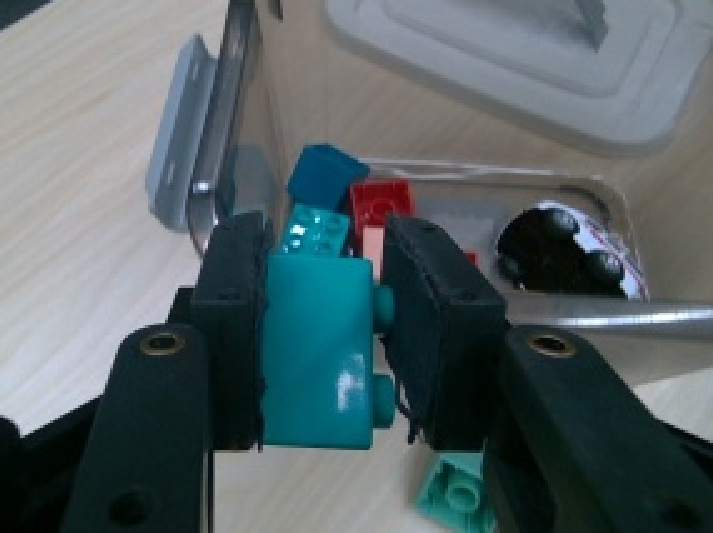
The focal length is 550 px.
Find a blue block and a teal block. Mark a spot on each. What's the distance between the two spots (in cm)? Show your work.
Blue block: at (326, 171), depth ≈ 29.2 cm
Teal block: at (326, 399), depth ≈ 9.0 cm
Difference across the image ≈ 6.3 cm
Depth difference = 29.2 − 9.0 = 20.2 cm
Straight-line distance = √(difference across the image² + depth difference²) = √(6.3² + 20.2²) = 21.2 cm
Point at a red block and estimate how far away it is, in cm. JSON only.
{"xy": [379, 196], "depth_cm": 29.5}
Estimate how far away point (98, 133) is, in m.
0.36
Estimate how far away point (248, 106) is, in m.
0.22
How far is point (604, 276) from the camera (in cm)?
24.4
